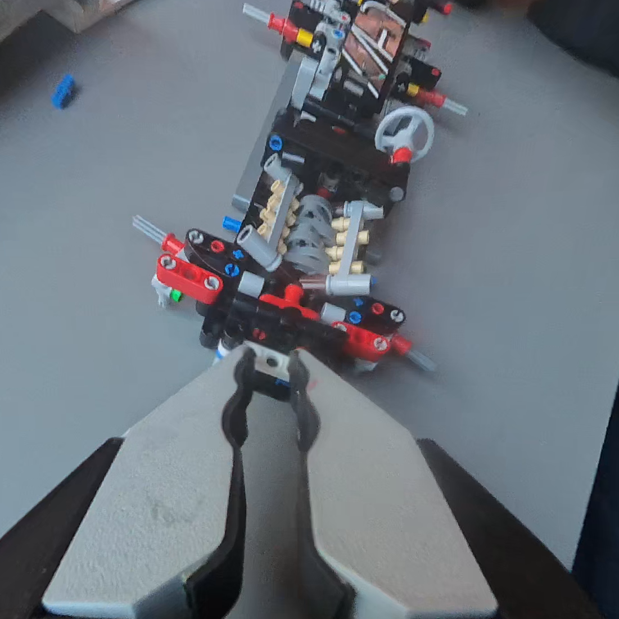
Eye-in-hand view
Depth estimate for the brick-built chassis at <324, 207>, please.
That's 0.188 m.
Which is farther from the spot the photo was taken from, point <105, 352> or point <135, 264>?
Point <135, 264> is deeper.
What's farther from the viewpoint: the bench at <26, 218> or point <194, 502>?
I think the bench at <26, 218>.
Which is farther away in this picture, point <353, 321> or point <491, 423>?
Point <491, 423> is more distant.
